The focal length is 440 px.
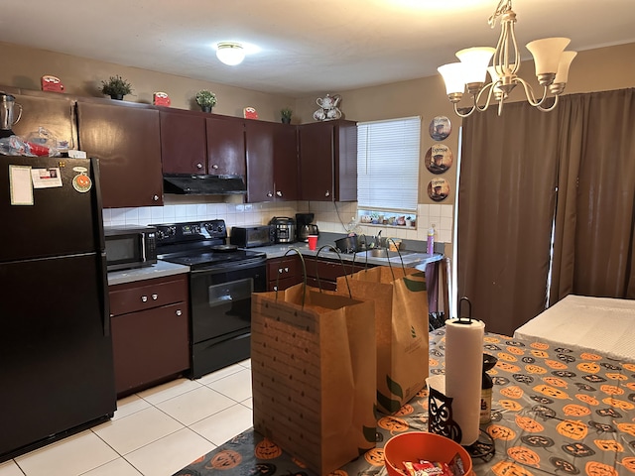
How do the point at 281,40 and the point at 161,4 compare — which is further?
the point at 281,40

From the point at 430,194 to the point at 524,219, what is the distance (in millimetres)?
841

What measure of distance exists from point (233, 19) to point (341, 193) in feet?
6.89

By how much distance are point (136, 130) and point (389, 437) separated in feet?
9.51

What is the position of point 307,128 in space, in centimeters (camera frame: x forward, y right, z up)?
(434, -10, 109)

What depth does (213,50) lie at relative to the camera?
3.00 m

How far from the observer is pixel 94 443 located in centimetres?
252

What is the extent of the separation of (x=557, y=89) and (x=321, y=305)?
1329 millimetres

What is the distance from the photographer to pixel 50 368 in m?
2.46

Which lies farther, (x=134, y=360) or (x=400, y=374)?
(x=134, y=360)

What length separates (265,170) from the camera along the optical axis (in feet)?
13.6

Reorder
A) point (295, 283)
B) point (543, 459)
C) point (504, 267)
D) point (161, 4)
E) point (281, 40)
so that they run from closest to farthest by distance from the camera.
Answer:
1. point (543, 459)
2. point (161, 4)
3. point (281, 40)
4. point (504, 267)
5. point (295, 283)

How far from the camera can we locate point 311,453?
1000 millimetres

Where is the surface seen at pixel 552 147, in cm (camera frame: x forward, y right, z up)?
(311, 168, 65)

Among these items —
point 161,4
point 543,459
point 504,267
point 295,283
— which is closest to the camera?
point 543,459

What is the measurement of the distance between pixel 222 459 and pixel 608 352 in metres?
1.70

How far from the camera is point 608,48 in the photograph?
292 cm

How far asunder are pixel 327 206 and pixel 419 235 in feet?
3.61

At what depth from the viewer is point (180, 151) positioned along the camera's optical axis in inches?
139

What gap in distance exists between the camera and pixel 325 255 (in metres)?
3.91

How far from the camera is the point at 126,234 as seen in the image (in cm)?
304

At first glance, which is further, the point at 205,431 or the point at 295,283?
the point at 295,283

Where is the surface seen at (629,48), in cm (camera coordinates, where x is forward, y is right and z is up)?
(286, 205, 125)
